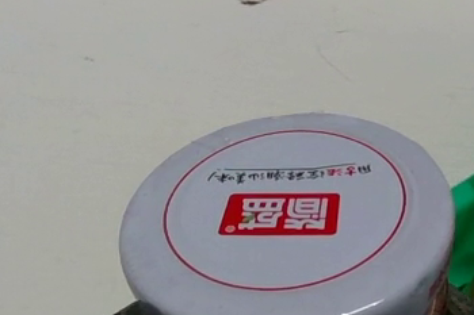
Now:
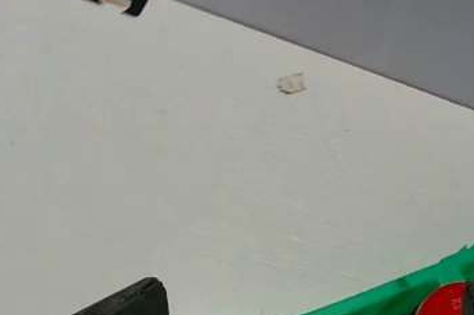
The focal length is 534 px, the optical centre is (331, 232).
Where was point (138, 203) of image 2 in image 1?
[74, 180]
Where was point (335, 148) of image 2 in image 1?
[331, 55]
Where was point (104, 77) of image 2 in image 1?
[6, 36]
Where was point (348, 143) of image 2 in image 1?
[348, 46]
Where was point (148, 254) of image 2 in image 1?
[97, 245]
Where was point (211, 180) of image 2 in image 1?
[171, 129]
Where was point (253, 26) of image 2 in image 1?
out of view
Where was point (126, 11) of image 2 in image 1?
out of view
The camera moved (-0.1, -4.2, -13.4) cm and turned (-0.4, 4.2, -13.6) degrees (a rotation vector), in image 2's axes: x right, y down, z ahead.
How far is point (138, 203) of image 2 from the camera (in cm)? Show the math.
In image 1: (74, 180)
Lens distortion: small
Without the rotation = (74, 180) rotated by (0.4, -4.2, 13.6) degrees = (45, 108)
Shift in y = 108 - 203 = -95 px
Pixels from centre = 108 - 232 = -124 px
Depth = (focal length * move down - pixels from centre * move ahead) / shift = (534 * (-4.2) - (-124) * (-13.4)) / (-95) = (-2242.8 - 1661.6) / (-95) = -3904.4 / (-95) = 41.1 cm
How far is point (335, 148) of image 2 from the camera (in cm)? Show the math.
In image 1: (331, 55)
Lens distortion: small
Without the rotation = (331, 55) rotated by (0.4, -4.2, 13.6) degrees = (334, 51)
Shift in y = 51 - 148 = -97 px
Pixels from centre = 51 - 232 = -181 px
Depth = (focal length * move down - pixels from centre * move ahead) / shift = (534 * (-4.2) - (-181) * (-13.4)) / (-97) = (-2242.8 - 2425.4) / (-97) = -4668.2 / (-97) = 48.1 cm
